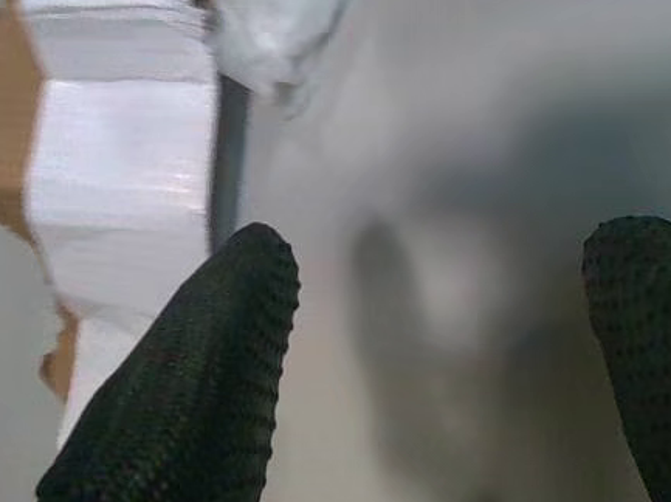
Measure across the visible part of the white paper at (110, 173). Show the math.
Real span ≈ 5.6 cm
Edges: (26, 176), (211, 171)
Span in pixels = sqrt((211 - 26)^2 + (176 - 171)^2) = 185 px
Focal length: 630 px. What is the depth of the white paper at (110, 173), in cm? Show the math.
Distance = focal length * real span / span in pixels = 630 * 5.6 / 185 = 19.1 cm
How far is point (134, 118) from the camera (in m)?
0.18
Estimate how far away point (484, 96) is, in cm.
14.2
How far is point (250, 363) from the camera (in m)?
0.07
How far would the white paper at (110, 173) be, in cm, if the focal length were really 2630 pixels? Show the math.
Distance = focal length * real span / span in pixels = 2630 * 5.6 / 185 = 79.6 cm
